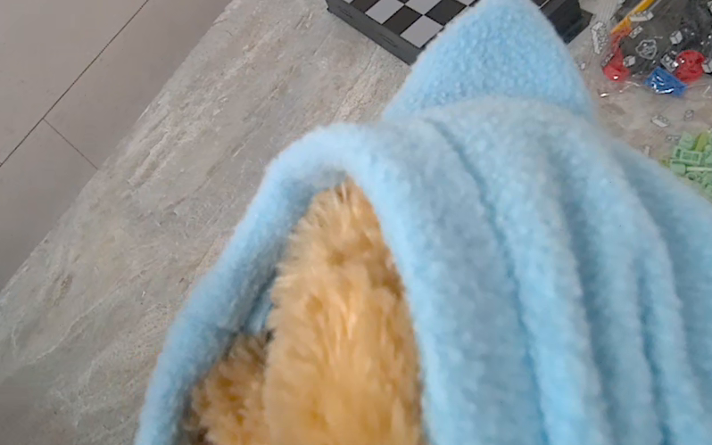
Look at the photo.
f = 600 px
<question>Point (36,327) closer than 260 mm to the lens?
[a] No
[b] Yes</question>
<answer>[a]</answer>
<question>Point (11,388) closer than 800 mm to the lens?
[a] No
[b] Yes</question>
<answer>[b]</answer>
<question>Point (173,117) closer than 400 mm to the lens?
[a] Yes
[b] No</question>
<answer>[b]</answer>
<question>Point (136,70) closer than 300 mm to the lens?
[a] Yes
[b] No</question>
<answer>[b]</answer>
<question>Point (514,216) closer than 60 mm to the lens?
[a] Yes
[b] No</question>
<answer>[b]</answer>
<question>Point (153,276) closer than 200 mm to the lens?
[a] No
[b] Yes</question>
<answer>[a]</answer>
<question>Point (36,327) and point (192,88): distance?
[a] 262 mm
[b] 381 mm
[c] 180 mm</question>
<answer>[a]</answer>
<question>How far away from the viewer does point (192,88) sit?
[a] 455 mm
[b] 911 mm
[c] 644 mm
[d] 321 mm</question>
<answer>[c]</answer>
